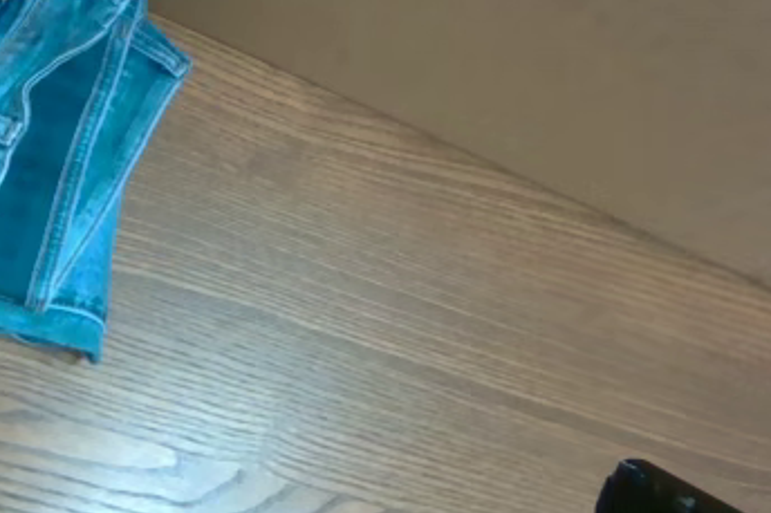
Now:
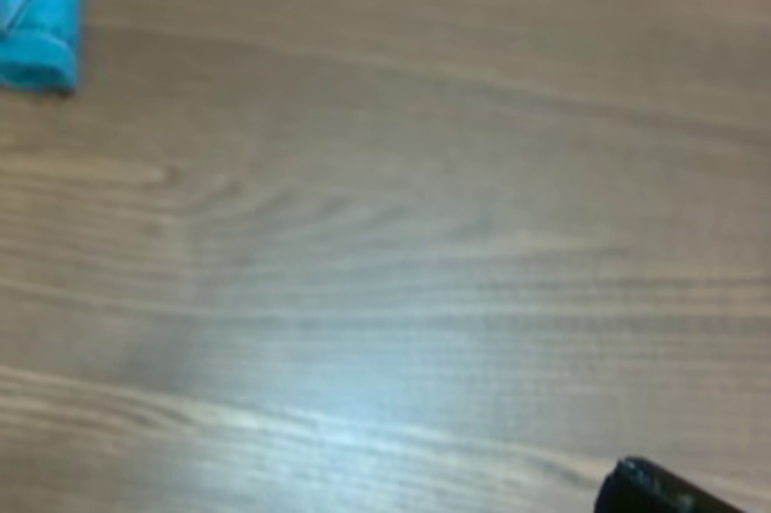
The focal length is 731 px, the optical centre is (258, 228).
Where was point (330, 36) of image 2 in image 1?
[342, 313]
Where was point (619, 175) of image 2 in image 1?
[564, 481]
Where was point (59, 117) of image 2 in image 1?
[69, 381]
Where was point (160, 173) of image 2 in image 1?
[169, 456]
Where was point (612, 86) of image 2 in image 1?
[566, 390]
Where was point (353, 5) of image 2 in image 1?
[364, 280]
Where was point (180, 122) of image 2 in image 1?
[193, 396]
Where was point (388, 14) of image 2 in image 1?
[394, 294]
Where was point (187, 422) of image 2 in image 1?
out of view
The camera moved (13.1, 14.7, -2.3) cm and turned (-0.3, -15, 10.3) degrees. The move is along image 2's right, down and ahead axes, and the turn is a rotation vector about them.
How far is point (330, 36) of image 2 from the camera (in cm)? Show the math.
Match in image 1: (342, 313)
Lens distortion: small
Without the rotation = (342, 313) rotated by (0.3, 15, -10.3) degrees = (561, 279)
Parallax in y = 279 - 36 = 243 px
Pixels from centre = 279 - 228 = 51 px
Depth = (focal length * move down - pixels from centre * move ahead) / parallax = (731 * 14.7 - 51 * (-2.3)) / 243 = (10745.7 - (-117.3)) / 243 = 10863 / 243 = 44.7 cm
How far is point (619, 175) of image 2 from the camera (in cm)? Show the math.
Match in image 1: (564, 481)
Lens distortion: small
Without the rotation = (564, 481) rotated by (0.3, 15, -10.3) degrees = (873, 433)
Parallax in y = 433 - 175 = 258 px
Pixels from centre = 433 - 228 = 205 px
Depth = (focal length * move down - pixels from centre * move ahead) / parallax = (731 * 14.7 - 205 * (-2.3)) / 258 = (10745.7 - (-471.5)) / 258 = 11217.2 / 258 = 43.5 cm
